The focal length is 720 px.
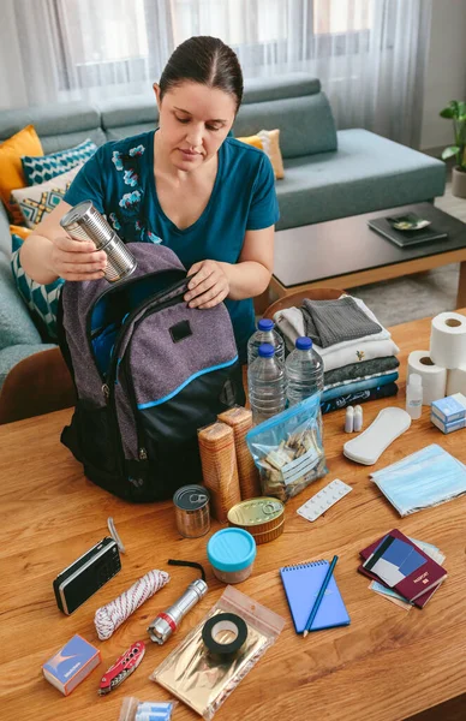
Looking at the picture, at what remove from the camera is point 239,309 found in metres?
1.59

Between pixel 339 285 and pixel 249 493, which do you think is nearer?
pixel 249 493

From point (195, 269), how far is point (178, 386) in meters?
0.21

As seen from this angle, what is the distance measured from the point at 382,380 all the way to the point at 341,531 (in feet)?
1.30

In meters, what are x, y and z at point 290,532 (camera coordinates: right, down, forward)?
(0.09, 0.28, 1.19)

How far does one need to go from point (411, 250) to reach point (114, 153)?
191 cm

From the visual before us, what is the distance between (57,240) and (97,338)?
0.63 ft

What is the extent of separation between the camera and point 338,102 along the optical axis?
15.9 feet

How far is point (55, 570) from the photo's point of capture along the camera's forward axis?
115 centimetres

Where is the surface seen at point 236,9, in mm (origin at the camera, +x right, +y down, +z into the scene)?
(18, -2082, 4266)

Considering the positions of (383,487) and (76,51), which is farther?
(76,51)

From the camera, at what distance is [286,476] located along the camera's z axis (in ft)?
3.99

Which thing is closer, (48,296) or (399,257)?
(48,296)

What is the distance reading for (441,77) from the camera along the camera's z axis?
507 centimetres

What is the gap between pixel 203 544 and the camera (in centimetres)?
117

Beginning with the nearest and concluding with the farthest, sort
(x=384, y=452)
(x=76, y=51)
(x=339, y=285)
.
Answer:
(x=384, y=452) → (x=339, y=285) → (x=76, y=51)

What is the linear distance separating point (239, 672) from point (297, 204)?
3058 millimetres

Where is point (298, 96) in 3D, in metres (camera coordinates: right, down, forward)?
(0.39, -1.55, 4.24)

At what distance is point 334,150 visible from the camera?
4.29 meters

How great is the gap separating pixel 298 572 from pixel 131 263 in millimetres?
552

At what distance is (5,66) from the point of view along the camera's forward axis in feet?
12.9

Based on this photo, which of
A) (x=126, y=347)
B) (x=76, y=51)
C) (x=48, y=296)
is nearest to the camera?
(x=126, y=347)

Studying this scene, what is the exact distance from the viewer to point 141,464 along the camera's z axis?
1214 millimetres
